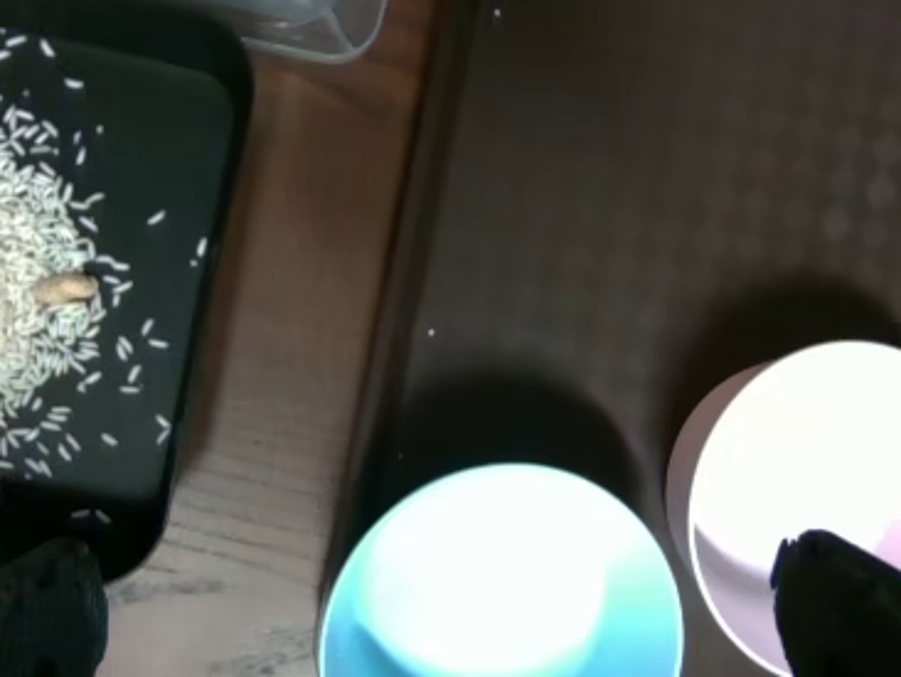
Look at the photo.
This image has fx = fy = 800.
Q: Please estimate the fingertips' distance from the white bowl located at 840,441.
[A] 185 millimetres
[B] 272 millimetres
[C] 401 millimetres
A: B
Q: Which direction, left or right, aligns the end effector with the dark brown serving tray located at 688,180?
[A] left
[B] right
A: B
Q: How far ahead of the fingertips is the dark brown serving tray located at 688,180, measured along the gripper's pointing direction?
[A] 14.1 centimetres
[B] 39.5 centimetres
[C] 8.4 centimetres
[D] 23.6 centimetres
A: D
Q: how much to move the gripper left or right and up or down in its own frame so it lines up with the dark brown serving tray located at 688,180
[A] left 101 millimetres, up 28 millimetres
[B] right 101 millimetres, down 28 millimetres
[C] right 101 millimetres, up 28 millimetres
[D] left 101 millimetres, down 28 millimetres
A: B
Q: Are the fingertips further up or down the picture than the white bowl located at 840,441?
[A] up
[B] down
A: B
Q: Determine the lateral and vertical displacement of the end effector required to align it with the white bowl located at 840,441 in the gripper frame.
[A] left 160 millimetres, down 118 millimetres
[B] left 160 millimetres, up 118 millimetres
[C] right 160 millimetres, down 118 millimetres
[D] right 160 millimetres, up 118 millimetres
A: C
